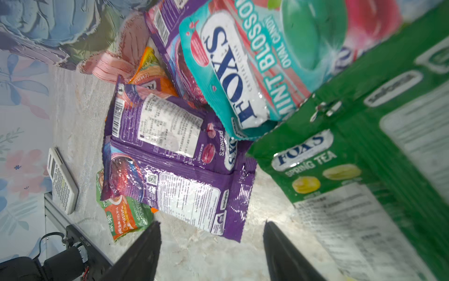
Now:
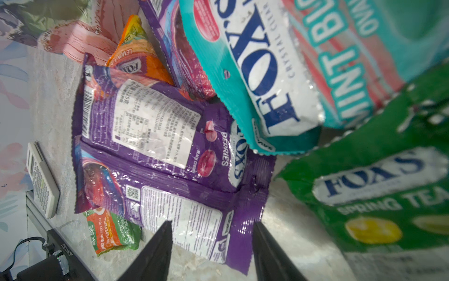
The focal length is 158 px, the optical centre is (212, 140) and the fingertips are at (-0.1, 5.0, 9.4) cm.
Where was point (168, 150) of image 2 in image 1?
[180, 144]
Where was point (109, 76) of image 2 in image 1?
[136, 91]
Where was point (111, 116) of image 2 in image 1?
[138, 121]
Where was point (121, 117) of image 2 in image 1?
[146, 121]
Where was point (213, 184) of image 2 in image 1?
[213, 168]
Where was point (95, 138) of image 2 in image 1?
[123, 137]
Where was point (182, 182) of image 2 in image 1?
[190, 167]
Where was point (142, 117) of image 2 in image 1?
[161, 121]
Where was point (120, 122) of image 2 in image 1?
[145, 124]
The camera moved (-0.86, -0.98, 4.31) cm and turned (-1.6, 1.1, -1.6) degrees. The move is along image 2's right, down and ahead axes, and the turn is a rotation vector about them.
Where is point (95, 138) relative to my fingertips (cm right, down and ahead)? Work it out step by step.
Match in image 1: (123, 137)
Lens distortion: small
Without the rotation = (123, 137) rotated by (1.6, -1.1, 1.6) degrees = (119, 130)
Disparity in x = 119 - 95 = 24 px
Pixels from centre = 119 - 212 = -93 px
Depth = (focal length · move right - pixels from centre · move ahead) / disparity = (158 · (-0.86) - (-93) · 4.31) / 24 = (-135.88 - (-400.83)) / 24 = 264.95 / 24 = 11.0 cm
Right of the camera = (x - centre x) · depth / focal length = (95 - 212) · 11.0 / 158 = -8.1 cm
Down from the camera = (y - centre y) · depth / focal length = (138 - 140) · 11.0 / 158 = -0.1 cm
Offset = (right, down, depth) - fingertips = (-8.1, -0.1, 11.0) - (-0.1, 5.0, 9.4) = (-8.0, -5.1, 1.6) cm
Between the fingers? no
